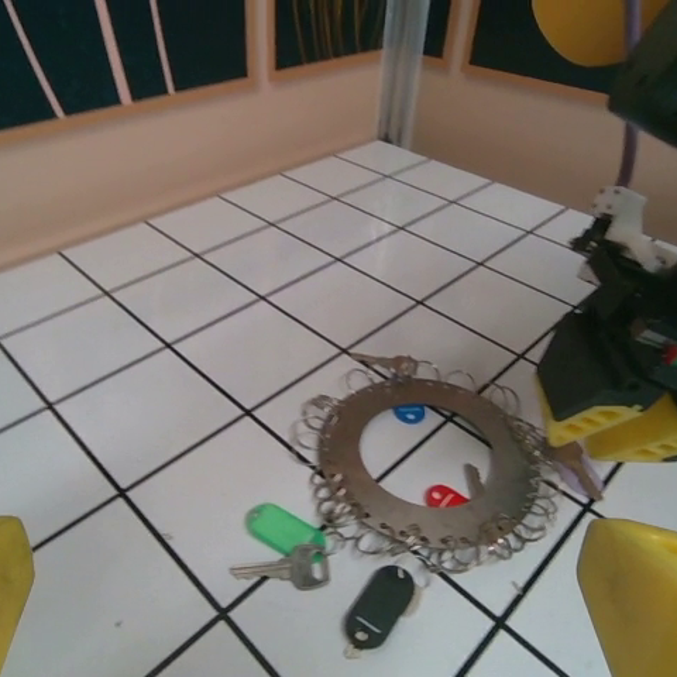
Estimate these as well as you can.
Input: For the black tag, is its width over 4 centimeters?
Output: No
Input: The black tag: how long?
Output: About 4.8 centimeters, I think.
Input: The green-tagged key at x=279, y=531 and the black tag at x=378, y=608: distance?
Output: Straight line: 6.8 centimeters.
